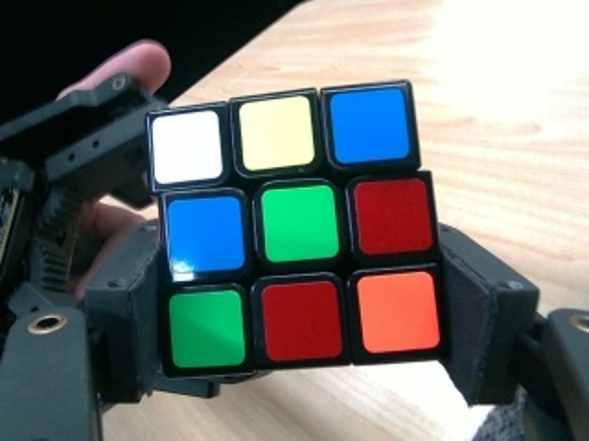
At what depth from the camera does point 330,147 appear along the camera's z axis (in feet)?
0.280

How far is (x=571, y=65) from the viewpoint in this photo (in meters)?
0.302

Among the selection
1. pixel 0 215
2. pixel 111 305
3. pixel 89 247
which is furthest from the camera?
pixel 89 247

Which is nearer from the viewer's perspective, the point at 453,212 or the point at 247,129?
the point at 247,129

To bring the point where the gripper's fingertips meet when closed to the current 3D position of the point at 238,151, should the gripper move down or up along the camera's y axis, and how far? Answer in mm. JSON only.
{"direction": "up", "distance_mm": 24}

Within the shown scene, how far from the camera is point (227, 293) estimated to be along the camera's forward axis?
8.2 centimetres

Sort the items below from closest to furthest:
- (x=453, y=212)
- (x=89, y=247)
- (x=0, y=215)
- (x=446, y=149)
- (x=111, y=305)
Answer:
1. (x=111, y=305)
2. (x=0, y=215)
3. (x=89, y=247)
4. (x=453, y=212)
5. (x=446, y=149)

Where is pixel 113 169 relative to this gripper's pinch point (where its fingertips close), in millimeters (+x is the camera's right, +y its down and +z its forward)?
(-70, -28, 38)

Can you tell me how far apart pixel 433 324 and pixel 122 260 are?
0.213ft

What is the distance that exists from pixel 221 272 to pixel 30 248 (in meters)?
0.099

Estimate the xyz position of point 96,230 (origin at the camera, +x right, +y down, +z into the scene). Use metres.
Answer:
(-0.093, 0.005, 0.179)

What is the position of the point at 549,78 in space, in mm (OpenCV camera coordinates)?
(180, -102, 301)

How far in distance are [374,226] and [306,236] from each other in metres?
0.014

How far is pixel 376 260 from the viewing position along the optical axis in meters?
0.085

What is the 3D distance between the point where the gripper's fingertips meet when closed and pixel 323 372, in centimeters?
11.2

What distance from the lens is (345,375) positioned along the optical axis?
196 mm

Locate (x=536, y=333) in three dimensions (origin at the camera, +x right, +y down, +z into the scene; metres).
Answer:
(0.042, 0.020, 0.074)

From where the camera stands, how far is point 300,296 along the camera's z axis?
0.081m

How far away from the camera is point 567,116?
10.56 inches

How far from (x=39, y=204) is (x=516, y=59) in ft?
1.149

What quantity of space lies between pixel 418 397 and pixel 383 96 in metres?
0.143

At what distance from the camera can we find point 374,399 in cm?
18.4

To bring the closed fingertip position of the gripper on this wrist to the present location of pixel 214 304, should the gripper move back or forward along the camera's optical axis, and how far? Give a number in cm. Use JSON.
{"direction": "back", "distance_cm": 3.0}

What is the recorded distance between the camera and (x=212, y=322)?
0.082 m

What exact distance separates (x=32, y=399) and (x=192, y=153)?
56 millimetres

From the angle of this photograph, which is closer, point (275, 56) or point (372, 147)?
point (372, 147)
